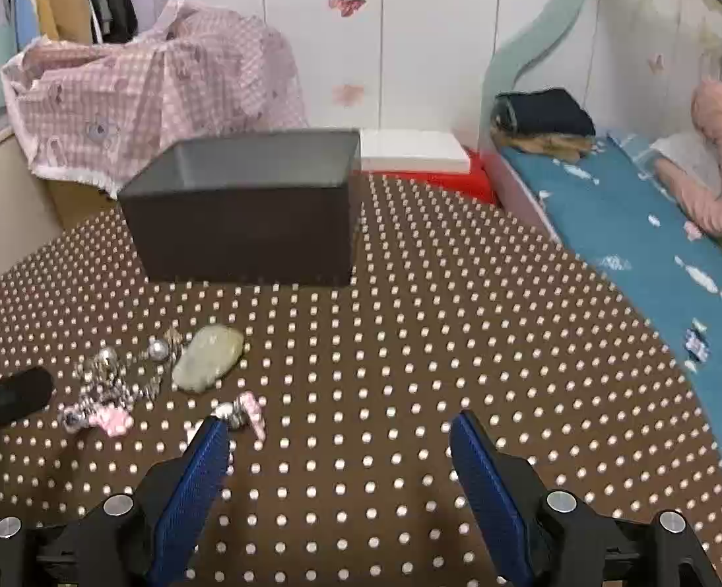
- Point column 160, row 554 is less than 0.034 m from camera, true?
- no
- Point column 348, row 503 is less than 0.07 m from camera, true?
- no
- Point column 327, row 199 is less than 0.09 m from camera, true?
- no
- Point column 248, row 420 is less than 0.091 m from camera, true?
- no
